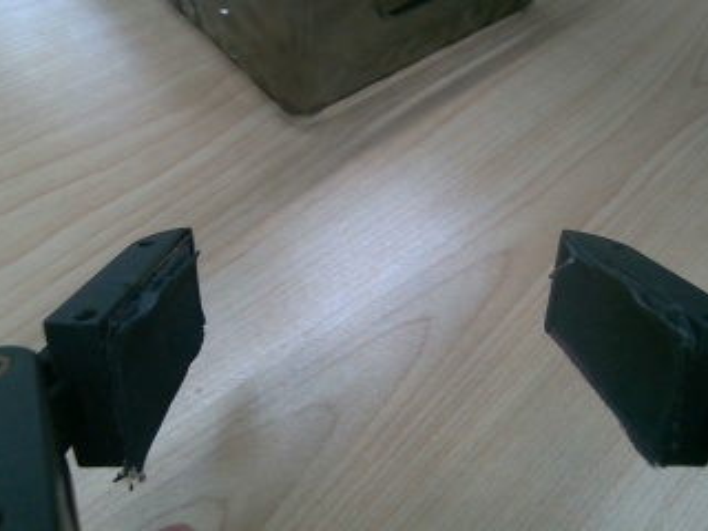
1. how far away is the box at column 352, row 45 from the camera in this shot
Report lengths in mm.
166mm
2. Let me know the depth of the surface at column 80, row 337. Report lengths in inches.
2.6in
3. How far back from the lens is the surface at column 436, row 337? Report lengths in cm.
14.8cm
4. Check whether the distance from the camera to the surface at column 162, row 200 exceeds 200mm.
nope
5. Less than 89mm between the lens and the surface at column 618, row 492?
nope
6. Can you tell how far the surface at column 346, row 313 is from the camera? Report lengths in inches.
5.9in
